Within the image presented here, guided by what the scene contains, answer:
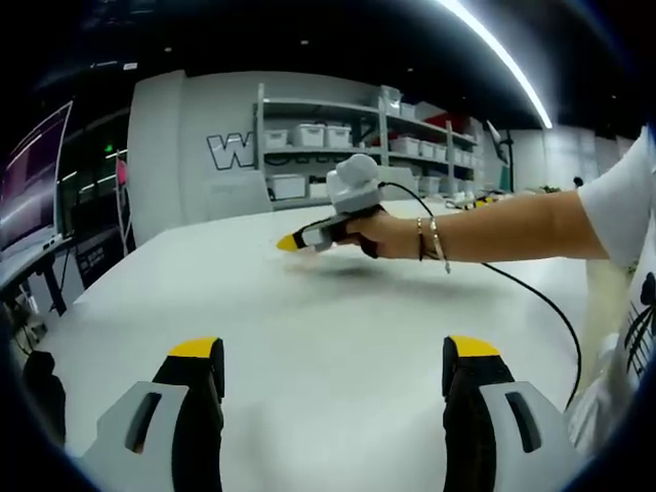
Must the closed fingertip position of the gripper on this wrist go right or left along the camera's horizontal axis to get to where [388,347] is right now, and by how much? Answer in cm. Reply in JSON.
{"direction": "right", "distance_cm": 5.6}

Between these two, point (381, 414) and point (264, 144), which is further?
point (264, 144)

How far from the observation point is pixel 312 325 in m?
0.233

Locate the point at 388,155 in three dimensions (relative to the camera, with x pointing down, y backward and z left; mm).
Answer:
(-1205, -2591, -726)

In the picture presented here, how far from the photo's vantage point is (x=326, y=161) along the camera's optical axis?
2.678 meters

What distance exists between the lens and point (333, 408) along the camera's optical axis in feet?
0.418

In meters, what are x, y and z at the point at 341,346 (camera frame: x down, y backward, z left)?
(0.097, -0.196, -0.008)

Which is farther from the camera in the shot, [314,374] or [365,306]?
[365,306]

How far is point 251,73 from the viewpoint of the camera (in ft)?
6.570

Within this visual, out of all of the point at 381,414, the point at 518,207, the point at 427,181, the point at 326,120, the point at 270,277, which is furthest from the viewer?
the point at 427,181

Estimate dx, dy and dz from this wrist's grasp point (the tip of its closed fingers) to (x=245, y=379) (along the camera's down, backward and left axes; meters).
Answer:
(0.064, -0.027, 0.074)

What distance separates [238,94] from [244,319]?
2.887 m

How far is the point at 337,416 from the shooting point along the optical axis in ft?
0.393

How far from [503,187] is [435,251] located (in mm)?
2137

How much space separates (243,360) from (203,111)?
2854mm

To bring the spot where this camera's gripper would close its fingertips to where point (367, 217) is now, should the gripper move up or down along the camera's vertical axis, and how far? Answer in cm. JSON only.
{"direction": "up", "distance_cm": 9.2}

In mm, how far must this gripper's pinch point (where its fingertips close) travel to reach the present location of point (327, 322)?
118

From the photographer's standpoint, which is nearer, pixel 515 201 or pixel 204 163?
pixel 515 201

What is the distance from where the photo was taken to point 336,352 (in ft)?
0.621

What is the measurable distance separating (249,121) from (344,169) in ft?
8.544

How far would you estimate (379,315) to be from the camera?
24.4 cm

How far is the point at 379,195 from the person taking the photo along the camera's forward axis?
29.3 cm

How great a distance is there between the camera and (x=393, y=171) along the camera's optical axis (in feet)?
5.178

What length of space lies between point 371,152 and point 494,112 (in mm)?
3687

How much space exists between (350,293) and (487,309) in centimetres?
19.4

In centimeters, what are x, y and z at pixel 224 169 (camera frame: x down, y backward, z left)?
(-91.3, -219.9, 127.3)

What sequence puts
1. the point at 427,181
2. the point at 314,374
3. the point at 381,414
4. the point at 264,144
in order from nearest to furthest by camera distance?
1. the point at 381,414
2. the point at 314,374
3. the point at 264,144
4. the point at 427,181
